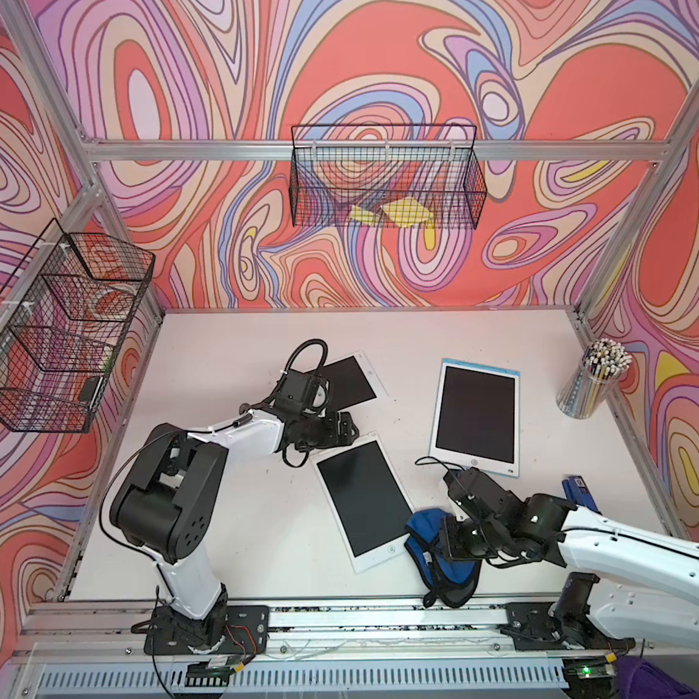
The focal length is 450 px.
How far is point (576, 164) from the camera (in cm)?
96.3
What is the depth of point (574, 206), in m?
1.038
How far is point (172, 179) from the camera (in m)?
0.974
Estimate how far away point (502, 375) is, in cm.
109.1
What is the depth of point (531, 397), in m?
1.054
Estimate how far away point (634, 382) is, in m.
1.057
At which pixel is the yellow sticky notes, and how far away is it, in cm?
(403, 211), 92.7 cm
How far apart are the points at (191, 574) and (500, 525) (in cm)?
41.8
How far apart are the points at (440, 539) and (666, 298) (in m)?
0.688
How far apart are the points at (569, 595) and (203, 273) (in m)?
1.046
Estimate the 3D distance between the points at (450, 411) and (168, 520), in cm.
69.3
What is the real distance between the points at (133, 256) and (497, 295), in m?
0.915
